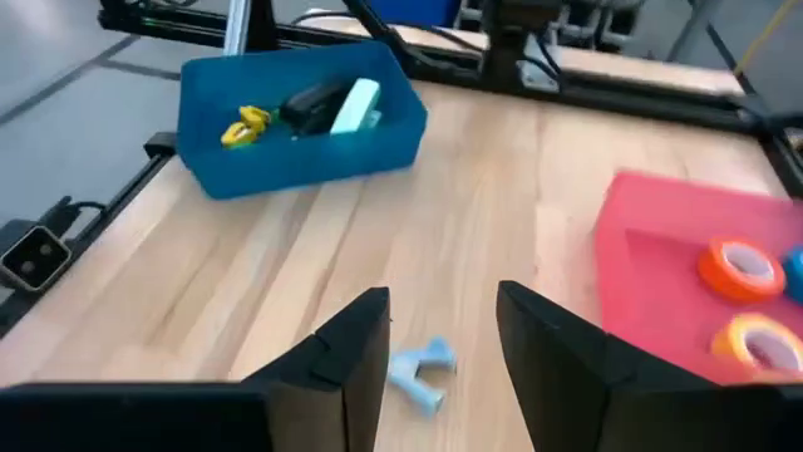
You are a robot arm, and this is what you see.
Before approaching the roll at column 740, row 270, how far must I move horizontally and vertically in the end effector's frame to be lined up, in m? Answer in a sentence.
The in-plane displacement from the gripper axis to the roll at column 740, row 270 amounts to 0.309 m to the right and 0.115 m down.
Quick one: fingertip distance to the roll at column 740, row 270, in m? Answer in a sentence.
The gap between the jaw tips and the roll at column 740, row 270 is about 0.413 m.
